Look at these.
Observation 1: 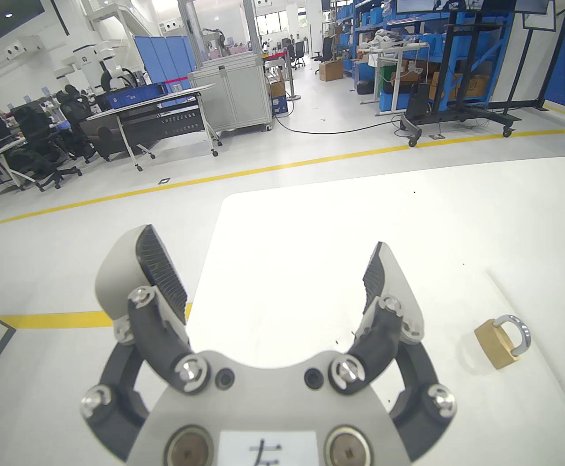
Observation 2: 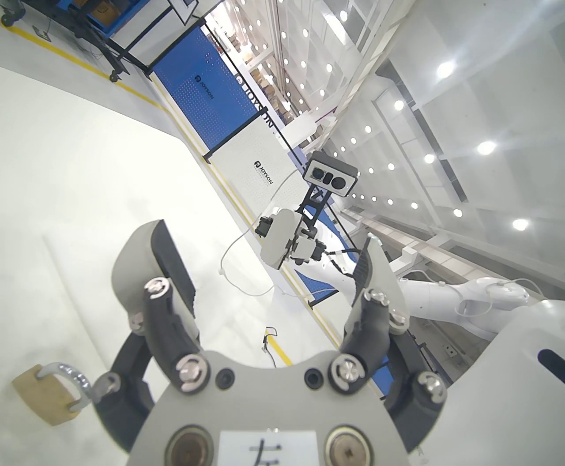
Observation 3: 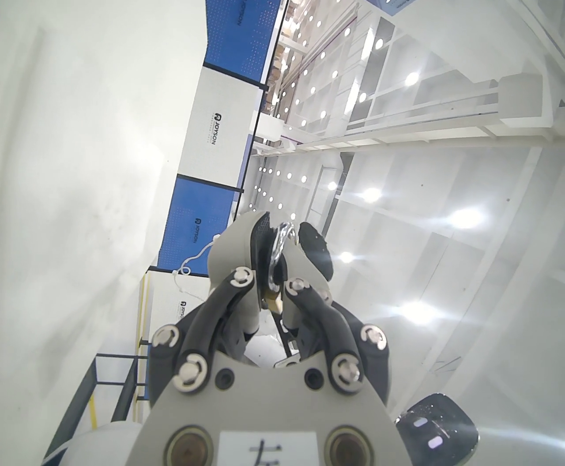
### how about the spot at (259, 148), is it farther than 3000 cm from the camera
nope

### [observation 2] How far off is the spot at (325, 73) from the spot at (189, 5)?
Close to 697.0 cm.

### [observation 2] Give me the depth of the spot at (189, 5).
208.1 cm or so.

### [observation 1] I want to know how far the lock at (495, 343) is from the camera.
20.1 cm, roughly.

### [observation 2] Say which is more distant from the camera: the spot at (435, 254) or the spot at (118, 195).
I'd go with the spot at (435, 254).

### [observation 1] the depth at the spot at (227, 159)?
It's about 233.3 cm away.

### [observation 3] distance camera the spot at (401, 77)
703.4 cm.

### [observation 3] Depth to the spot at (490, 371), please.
Its depth is about 434.9 cm.

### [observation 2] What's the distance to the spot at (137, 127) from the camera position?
Maybe 46.6 cm.

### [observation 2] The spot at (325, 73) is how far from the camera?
Around 747.1 cm.

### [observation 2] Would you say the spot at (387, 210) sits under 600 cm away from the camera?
nope

